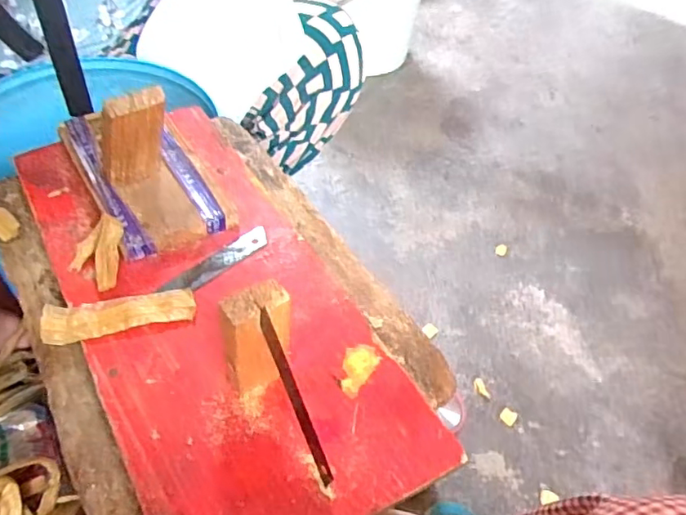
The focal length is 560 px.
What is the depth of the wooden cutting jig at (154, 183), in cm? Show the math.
Edge pixels: (107, 101), (183, 244)
Actual span ≈ 12.1 cm
Span in pixels = √((183 - 107)² + (244 - 101)²) = 162 px
Distance from the camera = focal length × actual span / span in pixels = 560 × 12.1 / 162 = 41.8 cm
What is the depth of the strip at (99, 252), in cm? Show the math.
Edge pixels: (110, 215), (71, 271)
Actual span ≈ 4.7 cm
Span in pixels = √((110 - 71)² + (271 - 215)²) = 68 px
Distance from the camera = focal length × actual span / span in pixels = 560 × 4.7 / 68 = 38.7 cm
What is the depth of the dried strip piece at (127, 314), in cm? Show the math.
Edge pixels: (38, 328), (196, 309)
Actual span ≈ 10.3 cm
Span in pixels = √((196 - 38)² + (328 - 309)²) = 159 px
Distance from the camera = focal length × actual span / span in pixels = 560 × 10.3 / 159 = 36.3 cm
